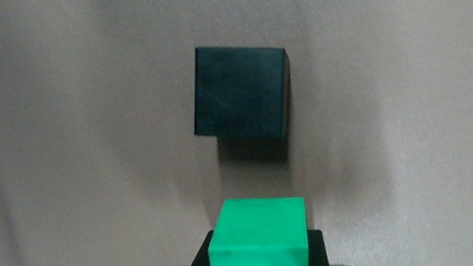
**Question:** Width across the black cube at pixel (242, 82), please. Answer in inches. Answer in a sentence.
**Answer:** The real-world width of the black cube at pixel (242, 82) is close to 1.4in.

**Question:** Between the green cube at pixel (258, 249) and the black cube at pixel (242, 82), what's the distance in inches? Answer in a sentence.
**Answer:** A straight line from the green cube at pixel (258, 249) to the black cube at pixel (242, 82) would be 2.4in long.

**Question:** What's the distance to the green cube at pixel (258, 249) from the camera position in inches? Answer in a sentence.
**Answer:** The depth at the green cube at pixel (258, 249) is 4.7in.

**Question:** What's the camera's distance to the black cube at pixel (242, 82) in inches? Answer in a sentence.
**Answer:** Looking through the camera, the black cube at pixel (242, 82) is about 5.3in away.

